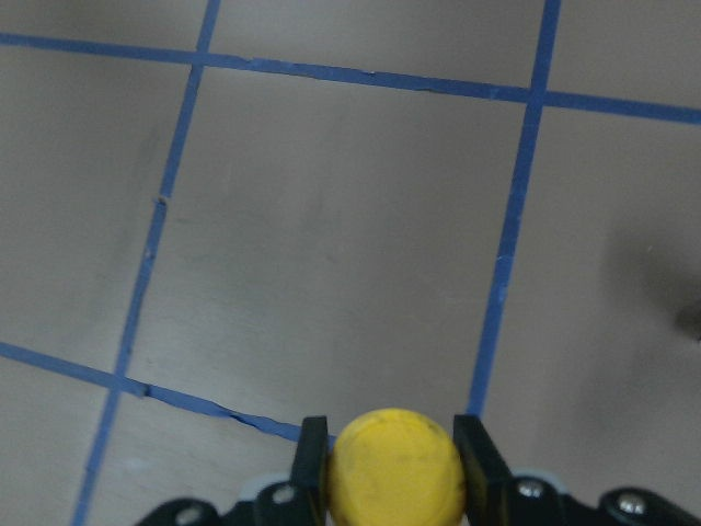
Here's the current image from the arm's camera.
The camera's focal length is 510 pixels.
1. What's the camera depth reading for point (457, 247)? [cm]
32 centimeters.
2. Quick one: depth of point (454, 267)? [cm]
32 centimeters.
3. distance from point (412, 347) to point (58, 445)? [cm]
26 centimeters.
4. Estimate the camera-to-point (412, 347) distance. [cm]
32 centimeters.
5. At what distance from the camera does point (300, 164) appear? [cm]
34 centimeters.
